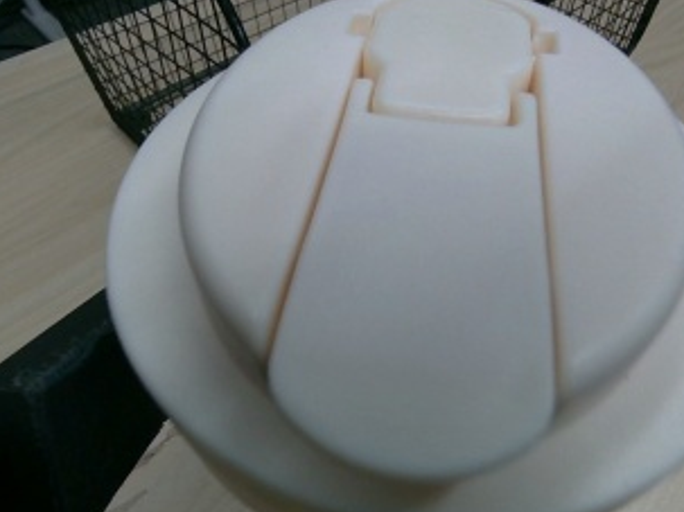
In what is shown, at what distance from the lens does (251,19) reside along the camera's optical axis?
0.419 m

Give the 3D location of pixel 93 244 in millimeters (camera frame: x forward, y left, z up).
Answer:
(285, 138, 6)

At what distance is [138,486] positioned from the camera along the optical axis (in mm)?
209

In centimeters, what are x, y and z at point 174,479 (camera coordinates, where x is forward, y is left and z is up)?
(20.9, 6.8, -9.2)

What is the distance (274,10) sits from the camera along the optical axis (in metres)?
0.429

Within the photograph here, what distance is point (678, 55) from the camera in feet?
1.204

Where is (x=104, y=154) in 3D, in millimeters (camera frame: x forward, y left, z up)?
(329, 152, 66)

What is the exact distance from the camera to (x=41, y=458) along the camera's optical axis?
0.196 ft

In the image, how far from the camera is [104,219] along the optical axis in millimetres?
297

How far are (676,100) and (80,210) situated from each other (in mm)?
408

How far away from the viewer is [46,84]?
380 millimetres

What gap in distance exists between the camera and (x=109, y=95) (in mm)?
328

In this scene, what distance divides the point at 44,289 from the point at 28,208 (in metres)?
0.065

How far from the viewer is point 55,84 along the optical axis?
0.379m
